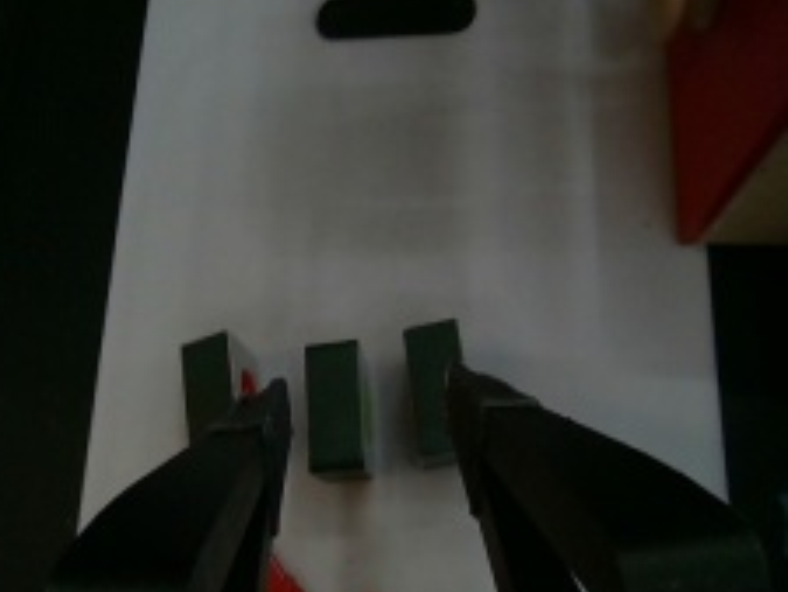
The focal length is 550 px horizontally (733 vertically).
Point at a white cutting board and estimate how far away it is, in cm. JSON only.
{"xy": [288, 187], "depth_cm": 24.8}
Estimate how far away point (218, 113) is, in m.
0.258
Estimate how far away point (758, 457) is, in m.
0.205
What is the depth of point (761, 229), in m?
0.209
